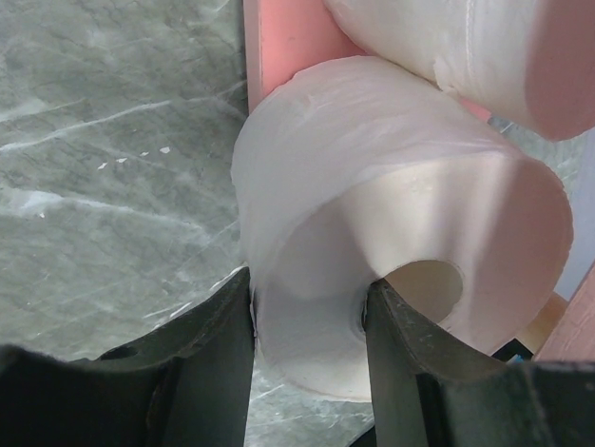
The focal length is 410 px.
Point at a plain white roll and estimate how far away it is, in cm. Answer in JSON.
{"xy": [382, 183], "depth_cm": 11.0}
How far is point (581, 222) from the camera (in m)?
0.558
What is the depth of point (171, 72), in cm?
18.6
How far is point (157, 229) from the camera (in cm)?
22.8
